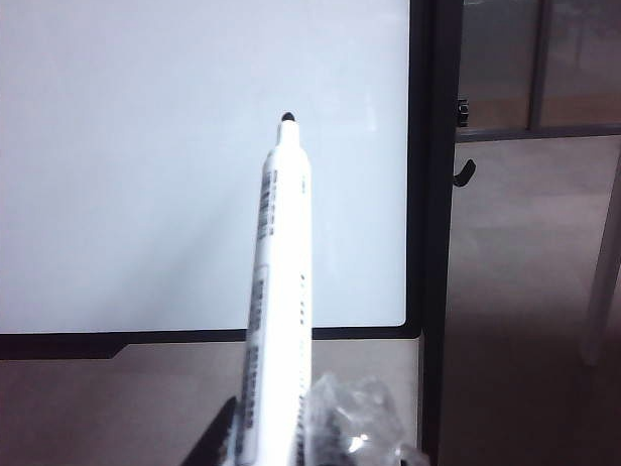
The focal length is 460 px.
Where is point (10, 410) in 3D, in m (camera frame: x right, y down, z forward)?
(-0.295, 0.174, 0.459)

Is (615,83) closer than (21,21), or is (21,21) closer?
(21,21)

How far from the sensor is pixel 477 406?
123.3cm

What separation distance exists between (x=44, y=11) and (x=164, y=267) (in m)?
0.245

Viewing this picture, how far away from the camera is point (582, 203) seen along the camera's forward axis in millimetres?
2172

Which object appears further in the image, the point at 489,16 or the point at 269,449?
the point at 489,16

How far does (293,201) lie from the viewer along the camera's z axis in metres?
0.126

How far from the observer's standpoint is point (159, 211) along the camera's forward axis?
1.457 ft

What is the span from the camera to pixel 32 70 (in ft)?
1.272

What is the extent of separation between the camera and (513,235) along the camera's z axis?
1.978 meters

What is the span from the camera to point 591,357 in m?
1.326

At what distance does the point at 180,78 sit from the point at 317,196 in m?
0.153

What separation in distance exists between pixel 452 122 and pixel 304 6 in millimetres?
147

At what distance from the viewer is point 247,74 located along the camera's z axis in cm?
37.7

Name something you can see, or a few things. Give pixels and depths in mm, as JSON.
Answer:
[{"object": "whiteboard", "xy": [145, 139], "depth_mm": 410}, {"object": "marker pen", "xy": [276, 292], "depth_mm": 107}]

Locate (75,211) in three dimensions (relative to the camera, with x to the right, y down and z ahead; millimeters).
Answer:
(-228, -21, 451)

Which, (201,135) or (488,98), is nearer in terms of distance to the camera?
(201,135)

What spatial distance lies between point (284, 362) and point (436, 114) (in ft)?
1.042
